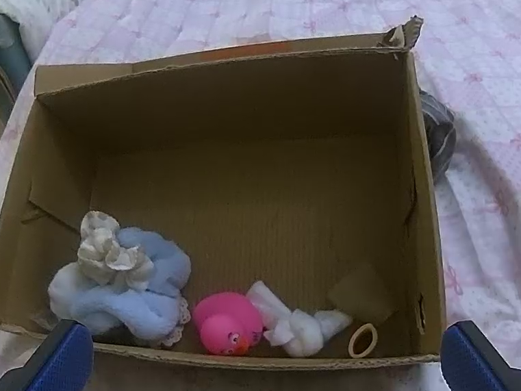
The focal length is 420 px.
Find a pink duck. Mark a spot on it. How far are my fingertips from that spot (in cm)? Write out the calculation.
Where the fingertips would meet: at (273, 321), depth ≈ 12.9 cm
Pink duck: at (229, 323), depth ≈ 26.0 cm
Forward = object depth - fingertip depth = 26.0 - 12.9 = 13.1 cm
Right of the fingertips ≈ -2.7 cm
Down from the fingertips ≈ 3.9 cm
Total distance = sqrt(forward^2 + right^2 + down^2) = sqrt(13.1^2 + (-2.7)^2 + 3.9^2) = 13.9 cm
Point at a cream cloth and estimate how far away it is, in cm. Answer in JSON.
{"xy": [106, 255], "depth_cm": 25.9}
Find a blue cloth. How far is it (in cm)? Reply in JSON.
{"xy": [143, 286], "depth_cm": 28.1}
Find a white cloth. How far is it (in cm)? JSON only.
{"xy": [300, 326], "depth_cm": 26.3}
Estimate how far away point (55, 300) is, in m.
0.267
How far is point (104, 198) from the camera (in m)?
0.366
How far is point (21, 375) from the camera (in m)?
0.078
